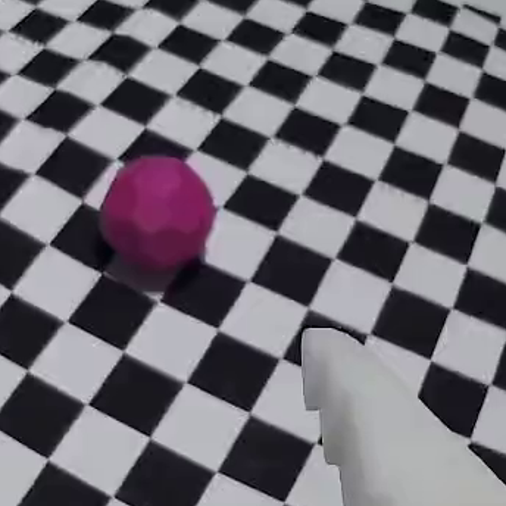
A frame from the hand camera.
To grasp the small magenta-pink faceted ball at pixel (159, 211), the gripper must open about 0.03m.
The range from the camera to the small magenta-pink faceted ball at pixel (159, 211) is 0.22m.
